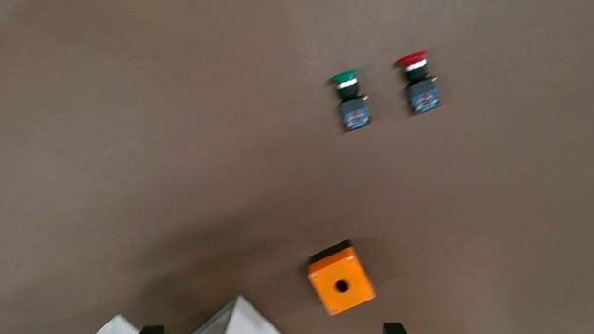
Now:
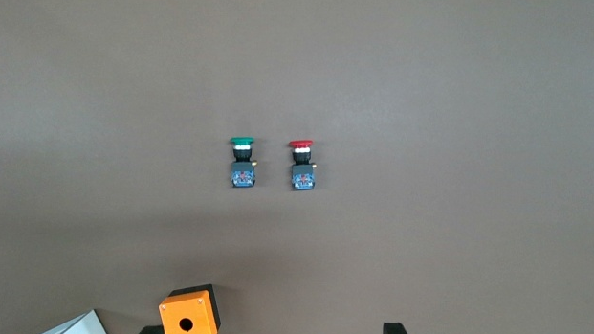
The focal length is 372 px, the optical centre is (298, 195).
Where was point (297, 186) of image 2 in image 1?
[420, 108]
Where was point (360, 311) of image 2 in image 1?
[517, 225]
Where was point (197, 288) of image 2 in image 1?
[338, 247]
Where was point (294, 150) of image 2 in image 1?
[406, 69]
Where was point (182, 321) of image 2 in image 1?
[337, 283]
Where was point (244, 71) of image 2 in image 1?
out of view
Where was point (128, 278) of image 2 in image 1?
[263, 255]
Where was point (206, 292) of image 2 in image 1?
[350, 249]
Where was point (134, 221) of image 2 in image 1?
[252, 198]
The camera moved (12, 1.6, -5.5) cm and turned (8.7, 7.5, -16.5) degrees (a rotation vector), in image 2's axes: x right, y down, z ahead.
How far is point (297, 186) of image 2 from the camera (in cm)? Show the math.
In image 1: (420, 108)
Lens distortion: small
Without the rotation = (420, 108) rotated by (-8.7, -7.5, 16.5) degrees = (378, 196)
Shift in x = 378 − 297 = 81 px
Pixels from centre = 378 − 298 = 80 px
Depth = (focal length × move right − pixels from centre × move ahead) / shift = (372 × 12 − 80 × (-5.5)) / 81 = (4464 − (-440)) / 81 = 4904 / 81 = 60.5 cm
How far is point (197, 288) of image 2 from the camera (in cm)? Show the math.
In image 1: (338, 247)
Lens distortion: small
Without the rotation = (338, 247) rotated by (-8.7, -7.5, 16.5) degrees = (265, 308)
Shift in x = 265 − 197 = 68 px
Pixels from centre = 265 − 298 = -33 px
Depth = (focal length × move right − pixels from centre × move ahead) / shift = (372 × 12 − (-33) × (-5.5)) / 68 = (4464 − 181.5) / 68 = 4282.5 / 68 = 63.0 cm
